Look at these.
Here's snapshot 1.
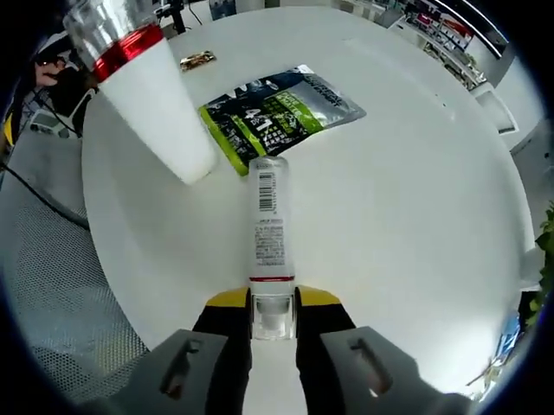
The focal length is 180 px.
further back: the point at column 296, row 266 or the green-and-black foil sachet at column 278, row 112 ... the green-and-black foil sachet at column 278, row 112
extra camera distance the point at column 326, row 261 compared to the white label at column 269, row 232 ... 2.0 cm
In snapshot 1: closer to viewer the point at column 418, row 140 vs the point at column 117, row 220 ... the point at column 117, row 220
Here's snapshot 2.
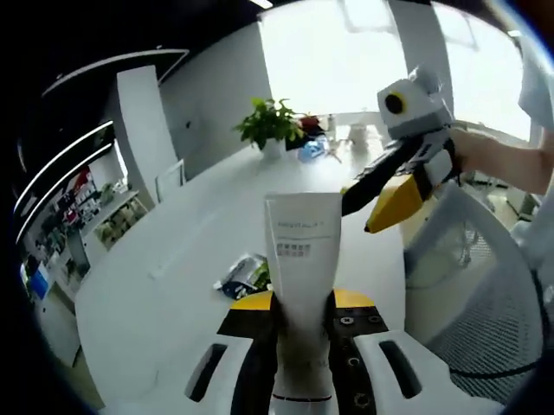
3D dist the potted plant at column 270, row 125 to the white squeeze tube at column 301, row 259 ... 94.6 cm
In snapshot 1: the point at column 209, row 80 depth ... 19.6 cm
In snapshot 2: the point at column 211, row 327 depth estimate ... 25.2 cm
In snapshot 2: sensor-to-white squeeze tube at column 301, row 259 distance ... 8.7 cm
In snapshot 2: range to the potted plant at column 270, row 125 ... 88.8 cm
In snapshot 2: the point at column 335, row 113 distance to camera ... 192.6 cm
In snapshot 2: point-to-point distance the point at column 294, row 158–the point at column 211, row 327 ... 85.4 cm
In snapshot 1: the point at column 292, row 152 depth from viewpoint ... 15.4 cm
